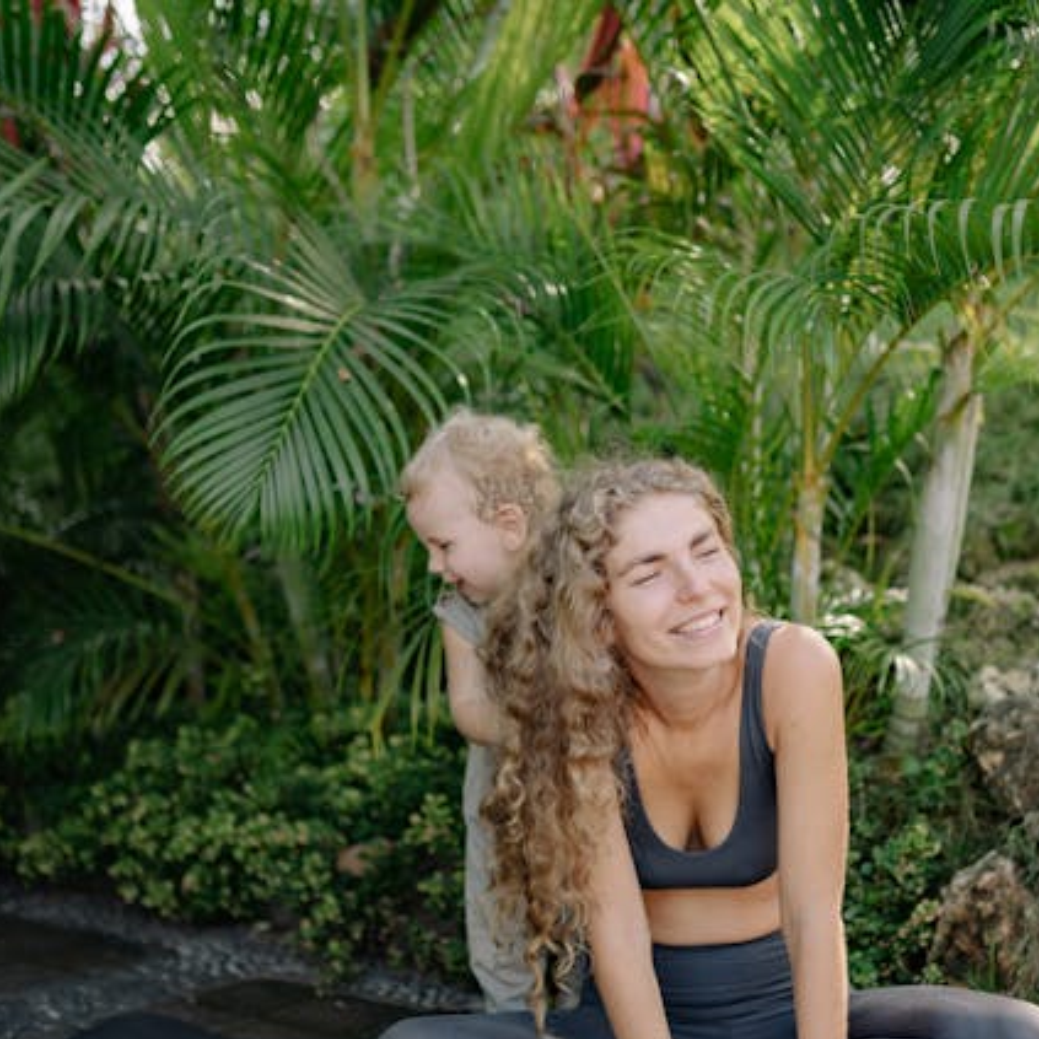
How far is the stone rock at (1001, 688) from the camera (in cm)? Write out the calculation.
Edge pixels: (968, 697), (1031, 673)
Real span ≈ 18.6 cm
Apparent span = √((1031 − 968)² + (697 − 673)²) = 67 px
Focal length ≈ 1450 px
Depth = focal length × real span / apparent span = 1450 × 18.6 / 67 = 402.5 cm
